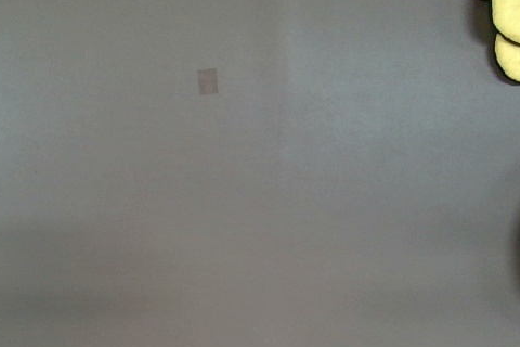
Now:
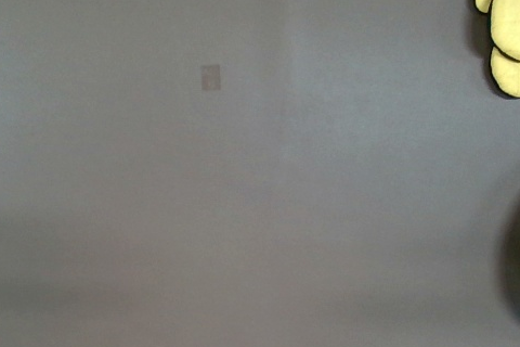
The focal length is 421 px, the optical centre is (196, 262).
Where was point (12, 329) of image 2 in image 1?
[25, 336]
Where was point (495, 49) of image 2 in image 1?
[499, 35]
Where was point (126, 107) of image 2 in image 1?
[126, 116]
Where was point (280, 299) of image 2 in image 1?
[287, 299]
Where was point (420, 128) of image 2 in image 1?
[424, 120]
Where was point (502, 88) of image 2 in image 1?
[508, 74]
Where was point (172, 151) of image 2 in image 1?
[173, 156]
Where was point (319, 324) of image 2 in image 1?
[328, 323]
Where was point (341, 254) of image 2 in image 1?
[348, 251]
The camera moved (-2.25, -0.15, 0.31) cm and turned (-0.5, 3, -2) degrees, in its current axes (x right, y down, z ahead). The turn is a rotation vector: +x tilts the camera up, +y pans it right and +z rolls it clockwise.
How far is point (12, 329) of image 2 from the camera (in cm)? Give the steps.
Same point in image 1: (25, 336)
Lens distortion: small
Corrected for the turn = (25, 336) rotated by (0.5, -3, 2) degrees = (-3, 327)
Shift in x = -3 - 12 = -15 px
Pixels from centre = -3 - 196 = -199 px
Depth = (focal length * move right - pixels from centre * move ahead) / shift = (421 * (-2.25) - (-199) * 0.31) / (-15) = (-947.25 - (-61.69)) / (-15) = -885.56 / (-15) = 59.0 cm
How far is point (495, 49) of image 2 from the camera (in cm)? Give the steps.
Same point in image 1: (499, 35)
Lens distortion: small
Corrected for the turn = (499, 35) rotated by (0.5, -3, 2) degrees = (475, 48)
Shift in x = 475 - 495 = -20 px
Pixels from centre = 475 - 196 = 279 px
Depth = (focal length * move right - pixels from centre * move ahead) / shift = (421 * (-2.25) - 279 * 0.31) / (-20) = (-947.25 - 86.49) / (-20) = -1033.74 / (-20) = 51.7 cm
